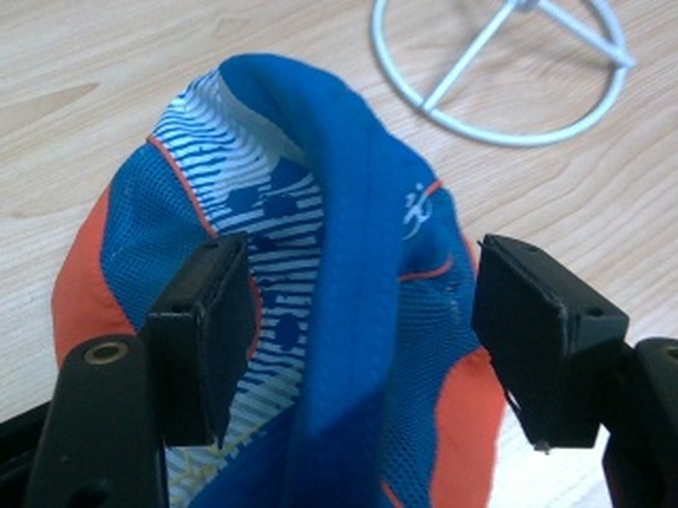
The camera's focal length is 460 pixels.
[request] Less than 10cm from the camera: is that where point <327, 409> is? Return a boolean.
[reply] true
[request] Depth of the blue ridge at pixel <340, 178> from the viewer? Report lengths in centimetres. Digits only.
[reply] 9.3
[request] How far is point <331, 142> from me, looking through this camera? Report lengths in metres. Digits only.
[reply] 0.097
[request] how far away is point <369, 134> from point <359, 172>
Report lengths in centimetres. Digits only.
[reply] 1.2
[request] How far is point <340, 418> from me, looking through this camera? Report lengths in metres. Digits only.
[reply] 0.084
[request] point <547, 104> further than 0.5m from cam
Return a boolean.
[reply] false
